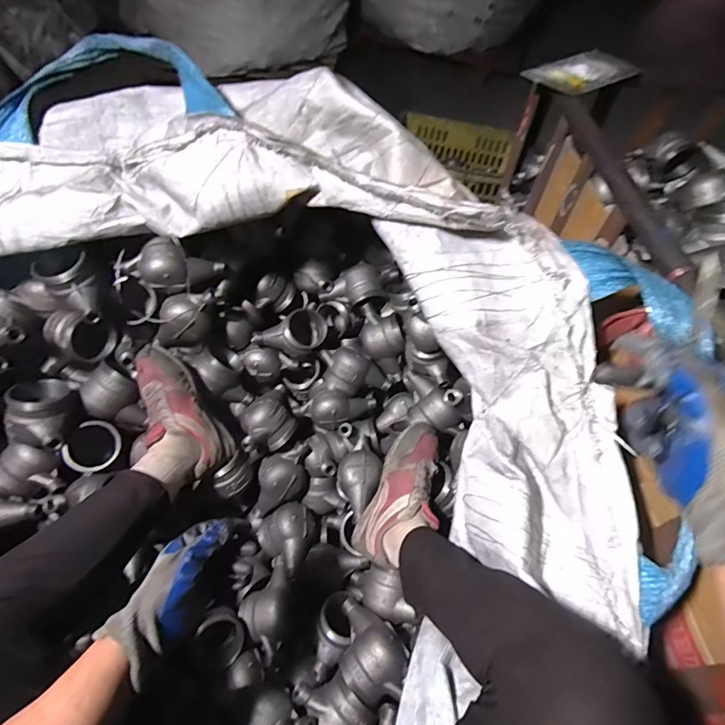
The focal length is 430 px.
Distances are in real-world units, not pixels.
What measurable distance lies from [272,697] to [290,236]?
2.336 feet

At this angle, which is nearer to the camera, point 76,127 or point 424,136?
point 76,127

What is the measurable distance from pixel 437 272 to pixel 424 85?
2278 mm

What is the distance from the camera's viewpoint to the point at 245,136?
59.1cm

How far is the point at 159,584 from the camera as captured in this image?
0.42m

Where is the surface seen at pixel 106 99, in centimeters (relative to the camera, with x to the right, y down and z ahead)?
(-39.0, -40.1, 65.6)

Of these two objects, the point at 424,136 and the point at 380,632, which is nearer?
the point at 380,632

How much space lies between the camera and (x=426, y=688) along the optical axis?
0.50m

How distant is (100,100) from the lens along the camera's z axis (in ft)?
2.15

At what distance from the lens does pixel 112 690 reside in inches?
14.63

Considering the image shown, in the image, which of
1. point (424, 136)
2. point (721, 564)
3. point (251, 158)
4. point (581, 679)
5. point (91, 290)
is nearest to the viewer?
point (721, 564)

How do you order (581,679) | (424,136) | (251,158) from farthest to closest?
(424,136) → (251,158) → (581,679)

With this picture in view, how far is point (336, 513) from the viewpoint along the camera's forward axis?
83.2 cm

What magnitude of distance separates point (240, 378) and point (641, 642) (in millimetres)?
687

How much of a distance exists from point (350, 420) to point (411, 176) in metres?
0.45

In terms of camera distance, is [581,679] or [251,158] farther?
[251,158]

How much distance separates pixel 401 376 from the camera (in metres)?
0.85

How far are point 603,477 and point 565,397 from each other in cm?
10.6

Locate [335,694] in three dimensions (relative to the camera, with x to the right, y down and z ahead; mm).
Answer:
(-37, 455, 589)

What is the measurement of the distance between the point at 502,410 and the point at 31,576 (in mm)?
572

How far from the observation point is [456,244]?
0.58 meters

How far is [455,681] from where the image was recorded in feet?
1.67

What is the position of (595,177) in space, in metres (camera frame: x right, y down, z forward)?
(0.377, -0.300, 0.696)
